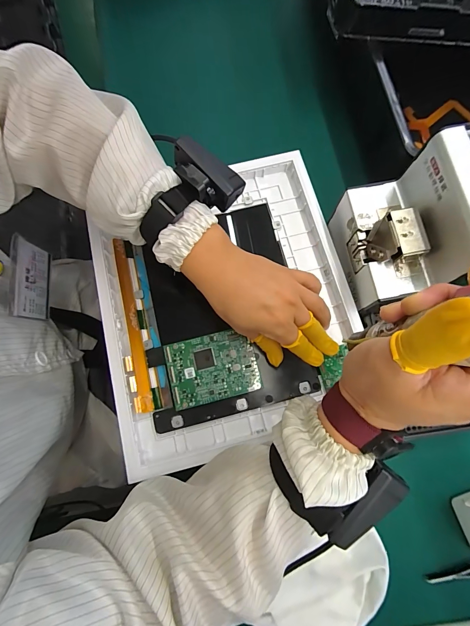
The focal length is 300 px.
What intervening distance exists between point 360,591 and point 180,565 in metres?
0.202

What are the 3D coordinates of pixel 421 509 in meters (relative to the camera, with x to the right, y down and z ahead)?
(0.198, 0.209, 0.320)

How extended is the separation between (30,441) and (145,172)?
259 mm

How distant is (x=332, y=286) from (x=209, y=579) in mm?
286

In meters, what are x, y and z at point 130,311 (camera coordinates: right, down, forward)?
(-0.117, -0.001, 0.338)

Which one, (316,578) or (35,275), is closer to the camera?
(316,578)

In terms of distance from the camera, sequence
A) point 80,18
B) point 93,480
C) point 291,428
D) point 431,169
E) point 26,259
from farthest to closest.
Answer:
1. point 80,18
2. point 93,480
3. point 26,259
4. point 431,169
5. point 291,428

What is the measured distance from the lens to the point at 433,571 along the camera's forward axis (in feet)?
0.984

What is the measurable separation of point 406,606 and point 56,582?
32.4 cm

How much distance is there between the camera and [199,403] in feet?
1.031

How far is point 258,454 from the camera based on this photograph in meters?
0.245

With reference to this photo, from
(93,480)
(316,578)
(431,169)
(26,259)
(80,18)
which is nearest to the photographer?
(431,169)

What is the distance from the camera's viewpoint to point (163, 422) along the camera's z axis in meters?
0.316

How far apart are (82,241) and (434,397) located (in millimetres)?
939

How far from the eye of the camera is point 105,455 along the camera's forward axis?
490mm

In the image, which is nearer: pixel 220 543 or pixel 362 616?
pixel 220 543

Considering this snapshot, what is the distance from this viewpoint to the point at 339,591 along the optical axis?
0.292m

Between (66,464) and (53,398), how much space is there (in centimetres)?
21.5

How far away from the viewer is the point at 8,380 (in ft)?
0.950

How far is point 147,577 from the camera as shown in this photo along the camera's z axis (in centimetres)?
21.8

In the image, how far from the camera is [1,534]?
0.226 meters

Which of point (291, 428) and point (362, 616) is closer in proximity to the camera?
point (291, 428)

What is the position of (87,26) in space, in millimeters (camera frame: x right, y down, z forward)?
(-295, -574, 602)
